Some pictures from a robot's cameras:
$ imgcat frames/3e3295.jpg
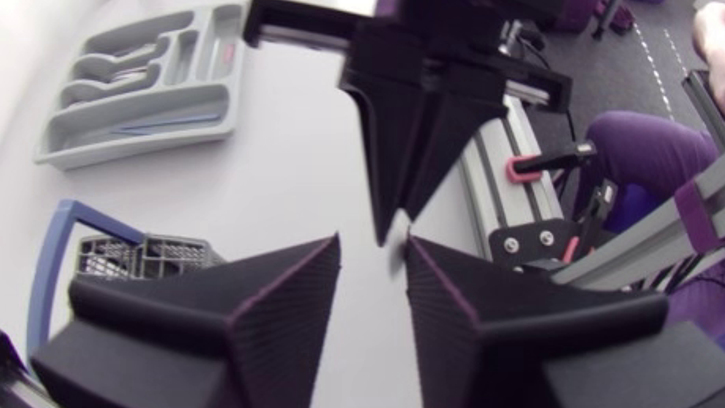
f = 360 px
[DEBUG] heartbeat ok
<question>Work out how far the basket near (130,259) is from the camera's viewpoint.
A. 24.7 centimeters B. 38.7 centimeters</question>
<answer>A.</answer>
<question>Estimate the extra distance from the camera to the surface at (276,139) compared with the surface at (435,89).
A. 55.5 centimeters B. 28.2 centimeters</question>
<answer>B.</answer>
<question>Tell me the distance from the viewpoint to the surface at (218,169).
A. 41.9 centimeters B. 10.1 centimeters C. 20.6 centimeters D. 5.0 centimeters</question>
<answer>A.</answer>
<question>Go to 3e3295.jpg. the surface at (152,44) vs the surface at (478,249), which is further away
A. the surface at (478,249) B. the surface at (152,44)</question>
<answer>B.</answer>
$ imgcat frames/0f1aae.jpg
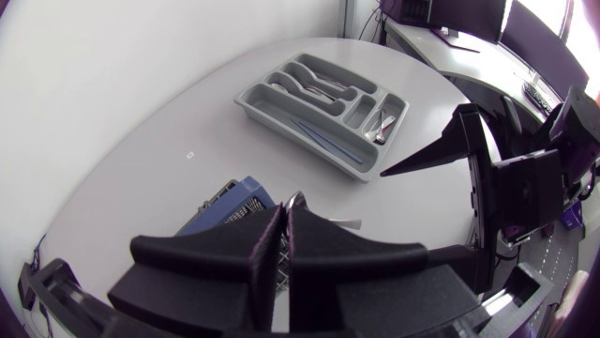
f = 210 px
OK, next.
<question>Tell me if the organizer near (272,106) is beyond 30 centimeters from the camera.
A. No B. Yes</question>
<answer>B.</answer>
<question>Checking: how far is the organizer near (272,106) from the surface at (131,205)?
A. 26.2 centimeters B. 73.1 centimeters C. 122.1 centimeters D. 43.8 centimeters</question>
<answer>D.</answer>
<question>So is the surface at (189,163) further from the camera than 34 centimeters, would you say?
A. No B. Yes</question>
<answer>B.</answer>
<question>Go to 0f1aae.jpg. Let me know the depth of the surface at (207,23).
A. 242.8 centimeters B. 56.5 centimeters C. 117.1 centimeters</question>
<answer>B.</answer>
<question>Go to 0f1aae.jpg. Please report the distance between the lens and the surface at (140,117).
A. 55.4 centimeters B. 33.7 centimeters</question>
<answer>A.</answer>
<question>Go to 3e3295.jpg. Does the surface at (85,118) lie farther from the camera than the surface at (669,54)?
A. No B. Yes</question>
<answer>A.</answer>
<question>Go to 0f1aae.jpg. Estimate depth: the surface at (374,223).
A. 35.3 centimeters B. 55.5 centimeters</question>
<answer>A.</answer>
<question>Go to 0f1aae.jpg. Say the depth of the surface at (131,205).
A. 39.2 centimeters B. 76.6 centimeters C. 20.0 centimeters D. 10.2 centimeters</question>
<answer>A.</answer>
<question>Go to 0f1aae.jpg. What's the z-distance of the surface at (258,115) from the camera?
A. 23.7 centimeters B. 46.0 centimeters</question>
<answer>B.</answer>
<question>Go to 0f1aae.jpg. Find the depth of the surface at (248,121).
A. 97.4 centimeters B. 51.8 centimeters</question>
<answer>B.</answer>
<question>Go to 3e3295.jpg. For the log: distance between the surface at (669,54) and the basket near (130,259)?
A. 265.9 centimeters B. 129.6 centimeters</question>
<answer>A.</answer>
